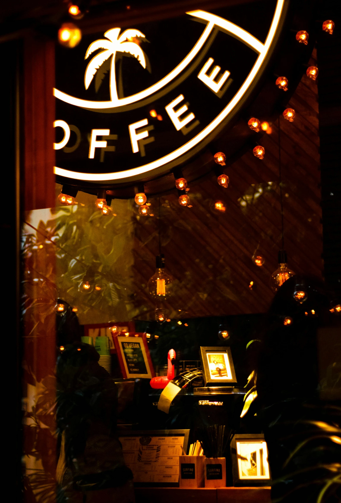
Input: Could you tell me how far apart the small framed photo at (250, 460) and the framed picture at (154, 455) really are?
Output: 1.4 feet.
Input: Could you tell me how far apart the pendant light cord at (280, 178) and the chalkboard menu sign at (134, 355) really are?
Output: 3.7 feet.
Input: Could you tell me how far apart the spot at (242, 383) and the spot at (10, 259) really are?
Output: 3.9 feet.
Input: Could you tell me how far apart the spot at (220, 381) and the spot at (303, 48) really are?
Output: 4.7 feet.
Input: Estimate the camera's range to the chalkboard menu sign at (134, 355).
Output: 10.8 feet.
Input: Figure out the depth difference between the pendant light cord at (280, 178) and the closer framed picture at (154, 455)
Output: 1.8 feet.
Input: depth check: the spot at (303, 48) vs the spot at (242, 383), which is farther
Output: The spot at (242, 383).
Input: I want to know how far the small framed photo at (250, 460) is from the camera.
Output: 9.2 feet.
